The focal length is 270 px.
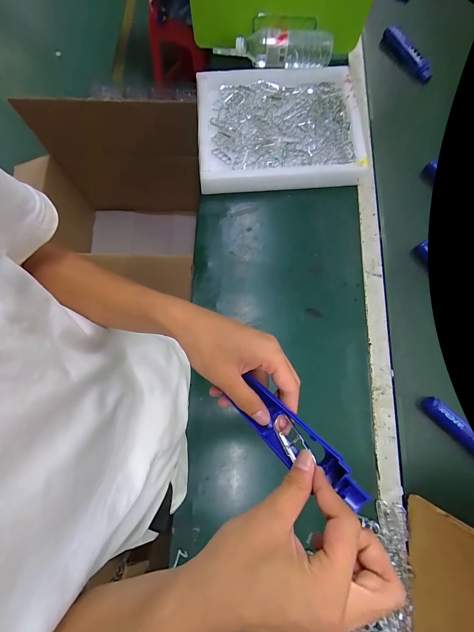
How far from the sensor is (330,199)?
612mm

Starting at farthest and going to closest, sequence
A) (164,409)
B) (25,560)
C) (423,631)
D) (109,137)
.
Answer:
(109,137)
(423,631)
(164,409)
(25,560)

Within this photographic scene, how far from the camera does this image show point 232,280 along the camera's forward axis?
0.56 m

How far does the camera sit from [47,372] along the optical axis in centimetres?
19.3

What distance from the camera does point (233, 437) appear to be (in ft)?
1.62

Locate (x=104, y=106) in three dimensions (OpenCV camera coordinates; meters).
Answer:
(-0.372, -0.588, 0.770)

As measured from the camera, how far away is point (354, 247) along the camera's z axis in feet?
1.90

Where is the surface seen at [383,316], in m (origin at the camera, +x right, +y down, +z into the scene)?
(0.291, 0.002, 0.544)

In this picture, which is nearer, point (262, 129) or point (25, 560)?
point (25, 560)

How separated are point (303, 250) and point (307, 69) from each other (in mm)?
472

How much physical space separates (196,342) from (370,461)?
431 mm

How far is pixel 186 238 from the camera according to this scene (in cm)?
130.3

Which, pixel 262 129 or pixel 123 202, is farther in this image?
pixel 123 202

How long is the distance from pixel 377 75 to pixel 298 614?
1.07m

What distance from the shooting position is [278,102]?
2.076 ft

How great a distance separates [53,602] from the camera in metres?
0.20

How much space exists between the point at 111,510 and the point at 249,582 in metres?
0.17

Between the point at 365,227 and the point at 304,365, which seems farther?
the point at 365,227

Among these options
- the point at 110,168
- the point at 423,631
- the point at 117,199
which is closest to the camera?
the point at 423,631

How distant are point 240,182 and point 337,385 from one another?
45.2cm

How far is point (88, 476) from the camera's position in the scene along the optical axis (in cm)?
24.0

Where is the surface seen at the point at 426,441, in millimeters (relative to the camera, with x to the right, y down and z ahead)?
(359, 237, 518)

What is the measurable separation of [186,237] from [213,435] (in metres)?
1.01
